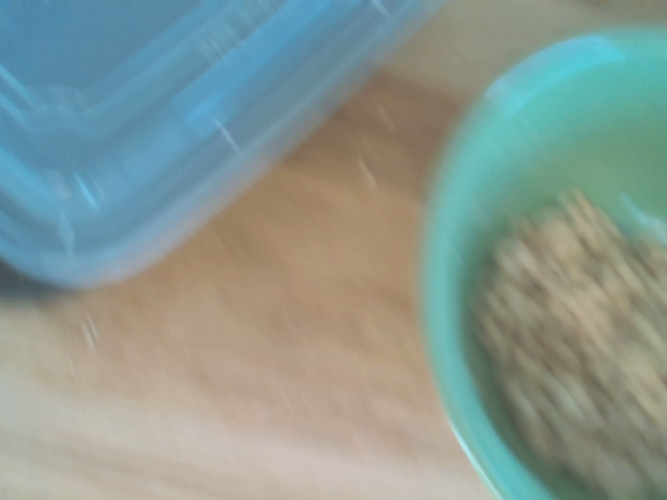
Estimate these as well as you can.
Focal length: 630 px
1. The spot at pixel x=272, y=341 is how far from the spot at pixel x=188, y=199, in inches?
Around 2.5 in, point to point.
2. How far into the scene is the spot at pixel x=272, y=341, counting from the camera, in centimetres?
The camera is 24.4 cm from the spot at pixel x=272, y=341.
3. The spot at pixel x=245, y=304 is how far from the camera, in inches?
Roughly 9.7 in from the viewpoint.
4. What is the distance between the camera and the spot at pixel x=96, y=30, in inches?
It's about 9.9 in away.
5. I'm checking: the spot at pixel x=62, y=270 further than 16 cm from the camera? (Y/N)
Y.
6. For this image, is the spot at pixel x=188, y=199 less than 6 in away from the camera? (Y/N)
N.
